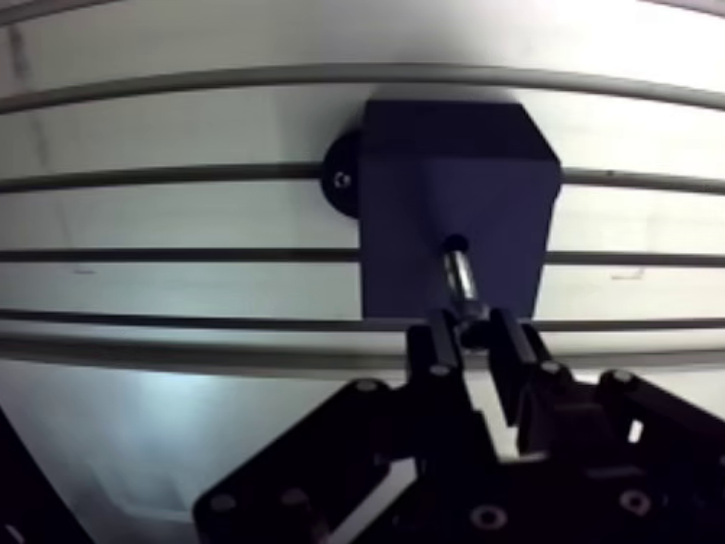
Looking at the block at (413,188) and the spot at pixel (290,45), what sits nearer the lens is the block at (413,188).
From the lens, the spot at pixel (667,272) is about thirty centimetres away.
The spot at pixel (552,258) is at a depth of thirty centimetres.
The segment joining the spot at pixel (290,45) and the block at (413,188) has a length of ten centimetres.
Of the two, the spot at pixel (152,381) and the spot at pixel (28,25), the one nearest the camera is the spot at pixel (28,25).
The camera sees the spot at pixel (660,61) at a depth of twenty-three centimetres.
